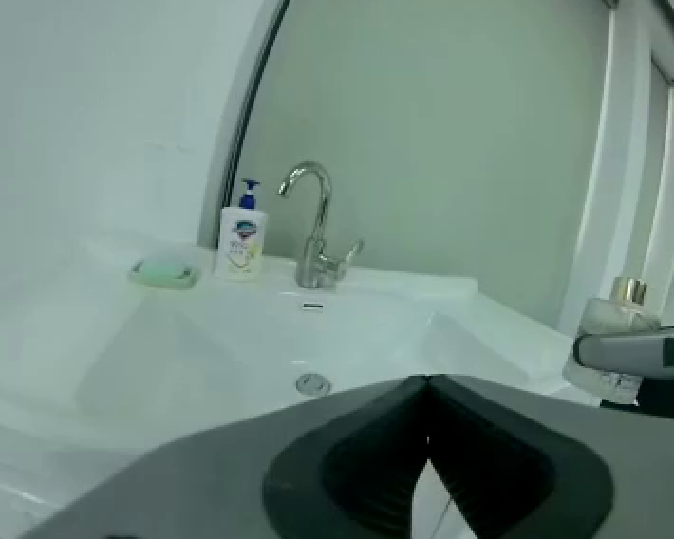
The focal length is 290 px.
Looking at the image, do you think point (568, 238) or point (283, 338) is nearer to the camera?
point (283, 338)

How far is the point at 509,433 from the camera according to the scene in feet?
0.197

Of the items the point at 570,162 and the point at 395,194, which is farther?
the point at 570,162

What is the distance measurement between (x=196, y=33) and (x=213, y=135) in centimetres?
24.4

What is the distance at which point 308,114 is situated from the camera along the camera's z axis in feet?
2.519

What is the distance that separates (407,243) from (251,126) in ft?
1.962

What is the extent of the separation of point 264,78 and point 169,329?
0.663m

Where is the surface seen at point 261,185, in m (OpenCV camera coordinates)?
(-0.216, -0.229, 0.793)

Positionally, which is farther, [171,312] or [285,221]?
[285,221]

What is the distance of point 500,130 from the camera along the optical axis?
0.903m

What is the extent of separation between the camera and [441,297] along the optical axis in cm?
78.5

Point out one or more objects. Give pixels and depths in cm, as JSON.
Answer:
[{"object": "bottle", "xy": [627, 310], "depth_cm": 14.3}]

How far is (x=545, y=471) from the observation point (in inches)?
1.84

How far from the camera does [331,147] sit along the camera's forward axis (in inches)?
31.73

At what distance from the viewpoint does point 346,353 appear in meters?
0.653

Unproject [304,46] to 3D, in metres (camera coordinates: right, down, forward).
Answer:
(-0.129, -0.634, 0.708)

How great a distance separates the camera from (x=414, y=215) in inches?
36.16

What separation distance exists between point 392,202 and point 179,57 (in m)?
0.693
